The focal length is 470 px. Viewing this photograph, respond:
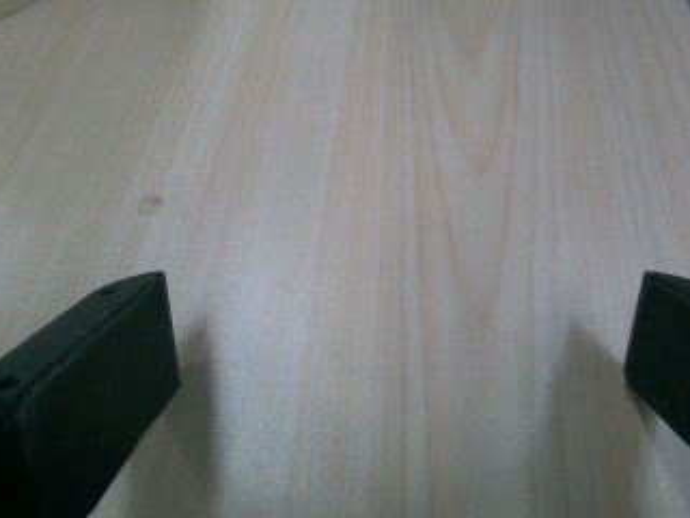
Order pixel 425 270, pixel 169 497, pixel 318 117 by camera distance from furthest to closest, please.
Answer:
pixel 318 117, pixel 425 270, pixel 169 497

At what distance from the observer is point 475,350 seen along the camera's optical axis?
0.098 metres

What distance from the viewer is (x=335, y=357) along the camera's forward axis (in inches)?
3.86

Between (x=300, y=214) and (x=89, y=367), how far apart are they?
0.206ft

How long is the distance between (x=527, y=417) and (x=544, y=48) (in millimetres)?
110

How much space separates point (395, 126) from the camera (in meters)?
0.127

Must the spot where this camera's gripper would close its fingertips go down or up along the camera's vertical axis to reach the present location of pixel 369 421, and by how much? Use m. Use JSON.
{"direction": "down", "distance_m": 0.025}

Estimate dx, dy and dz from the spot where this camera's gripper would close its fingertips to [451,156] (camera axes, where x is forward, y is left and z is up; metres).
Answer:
(0.009, -0.016, 0.034)

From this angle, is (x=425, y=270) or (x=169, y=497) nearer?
(x=169, y=497)

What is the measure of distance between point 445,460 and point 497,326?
30mm

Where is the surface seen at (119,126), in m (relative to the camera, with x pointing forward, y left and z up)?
(0.128, 0.061, 0.036)

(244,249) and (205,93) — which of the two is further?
(205,93)

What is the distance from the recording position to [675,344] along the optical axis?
0.071m

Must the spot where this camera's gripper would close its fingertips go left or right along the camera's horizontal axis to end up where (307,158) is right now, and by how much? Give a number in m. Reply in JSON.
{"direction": "left", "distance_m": 0.022}

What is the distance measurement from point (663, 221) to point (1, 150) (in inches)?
6.70

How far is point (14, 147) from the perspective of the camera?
12.4cm

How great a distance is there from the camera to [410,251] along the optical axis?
0.358 ft

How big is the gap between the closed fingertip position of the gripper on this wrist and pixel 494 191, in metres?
0.036

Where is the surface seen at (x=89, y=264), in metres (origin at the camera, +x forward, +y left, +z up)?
(0.108, 0.059, -0.001)

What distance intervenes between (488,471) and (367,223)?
2.32 inches

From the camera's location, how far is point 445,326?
3.97 inches

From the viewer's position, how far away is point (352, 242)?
0.111m

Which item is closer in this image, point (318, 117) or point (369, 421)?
point (369, 421)

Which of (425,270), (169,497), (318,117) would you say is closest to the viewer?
(169,497)

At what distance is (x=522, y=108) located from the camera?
5.09 inches

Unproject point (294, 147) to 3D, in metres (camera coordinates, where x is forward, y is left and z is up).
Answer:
(0.124, 0.013, 0.029)
